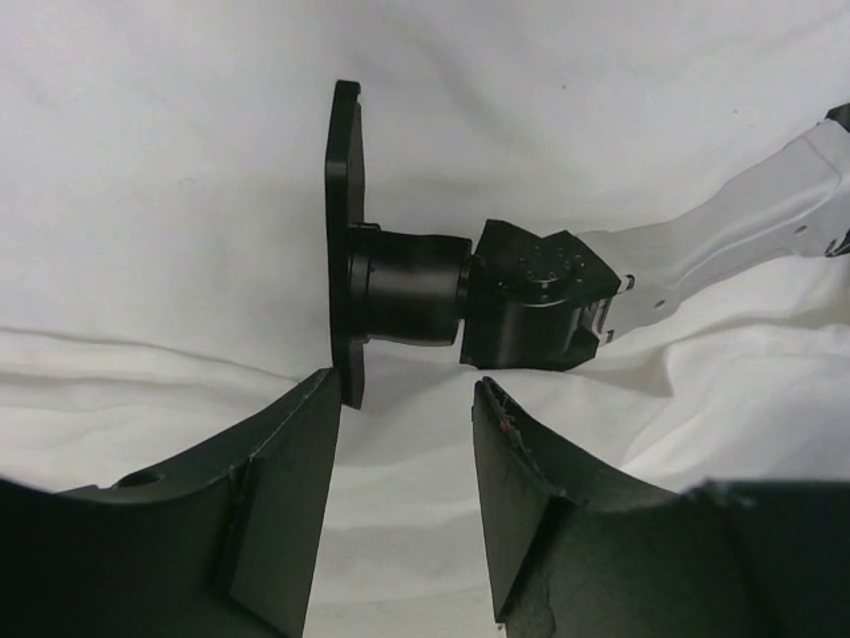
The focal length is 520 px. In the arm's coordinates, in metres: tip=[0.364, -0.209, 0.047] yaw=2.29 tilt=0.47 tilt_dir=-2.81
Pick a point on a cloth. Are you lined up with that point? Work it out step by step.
Cloth: pixel (164, 122)
Where the gripper would land: (391, 337)
Error right in the picture ≈ -0.058 m
Error up in the picture ≈ 0.068 m
Picture right, in the arm's axes = (cos(yaw), sin(yaw)) = (cos(2.29), sin(2.29)) = (-0.659, 0.752)
Picture up, in the arm's axes = (-sin(yaw), cos(yaw)) = (-0.752, -0.659)
Move = error right * picture right + error up * picture up = -0.058 * (-0.659, 0.752) + 0.068 * (-0.752, -0.659) = (-0.013, -0.088) m
Goal = tip + move = (0.364, -0.209) + (-0.013, -0.088) = (0.351, -0.297) m
Distance to move = sqrt((-0.013)^2 + (-0.088)^2) = 0.089 m
Lined up (within 0.02 m)? 0.089 >= 0.02, so no
